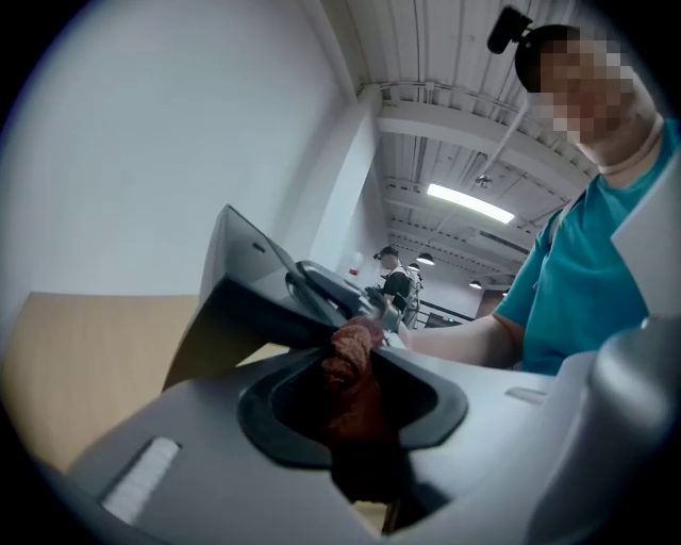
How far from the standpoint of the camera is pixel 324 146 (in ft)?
3.46

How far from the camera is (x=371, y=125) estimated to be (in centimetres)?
114.4

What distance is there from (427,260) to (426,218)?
3.448 feet

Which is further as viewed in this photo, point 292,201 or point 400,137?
point 400,137

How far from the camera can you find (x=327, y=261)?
1285 mm

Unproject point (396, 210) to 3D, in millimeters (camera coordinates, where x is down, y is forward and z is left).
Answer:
(-1465, 3724, -1337)

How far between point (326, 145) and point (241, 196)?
0.79 m

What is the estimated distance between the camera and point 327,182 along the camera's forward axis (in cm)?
102.4

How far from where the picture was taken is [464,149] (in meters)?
1.34

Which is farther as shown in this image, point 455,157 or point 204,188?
point 455,157

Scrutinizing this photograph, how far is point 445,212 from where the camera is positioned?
264.2 centimetres

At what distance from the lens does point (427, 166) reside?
76.53 inches

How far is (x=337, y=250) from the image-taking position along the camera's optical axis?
4.622 ft

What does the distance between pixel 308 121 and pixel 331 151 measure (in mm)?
273

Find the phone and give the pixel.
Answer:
(332, 285)

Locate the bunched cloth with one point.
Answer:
[353,378]

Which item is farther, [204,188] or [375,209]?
[375,209]

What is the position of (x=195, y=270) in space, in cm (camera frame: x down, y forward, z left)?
(0.7, 59.4, 68.6)

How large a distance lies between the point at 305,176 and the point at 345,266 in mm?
987
